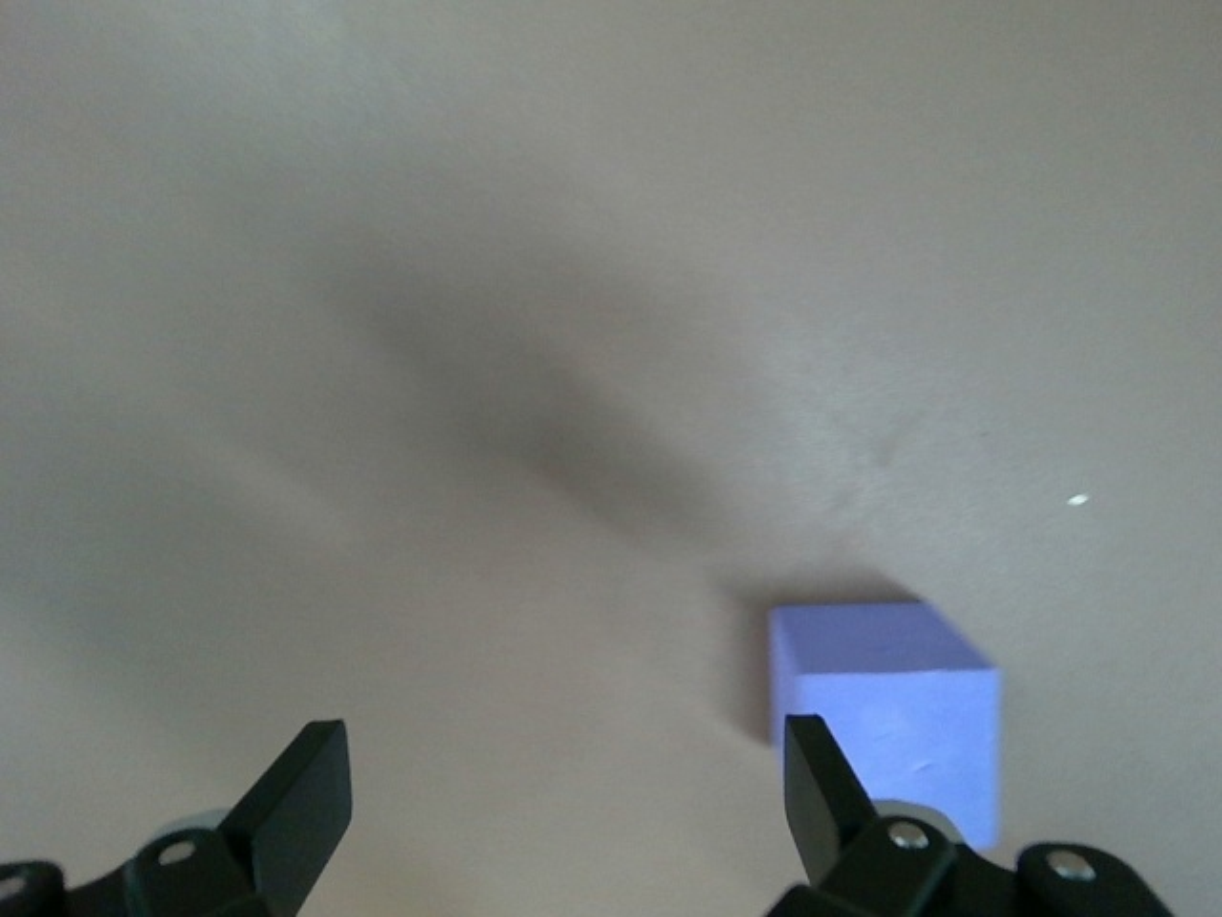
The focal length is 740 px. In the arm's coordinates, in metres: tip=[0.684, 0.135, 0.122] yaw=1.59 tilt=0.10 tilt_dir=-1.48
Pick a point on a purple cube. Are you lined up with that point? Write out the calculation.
Purple cube: pixel (905, 692)
Spot straight below the gripper: (614, 578)
Offset right in the picture ≈ 0.094 m
Offset up in the picture ≈ -0.020 m
Picture right, in the arm's axes = (cos(yaw), sin(yaw)) = (cos(1.59), sin(1.59)) = (-0.019, 1.000)
Picture up, in the arm's axes = (-sin(yaw), cos(yaw)) = (-1.000, -0.019)
Move = offset right × picture right + offset up × picture up = 0.094 × (-0.019, 1.000) + (-0.020) × (-1.000, -0.019) = (0.018, 0.094) m
Goal = tip + move = (0.684, 0.135) + (0.018, 0.094) = (0.702, 0.229) m
Distance to move = √(0.018² + 0.094²) = 0.096 m
Lined up (within 0.02 m)? 0.096 ≥ 0.02, so no
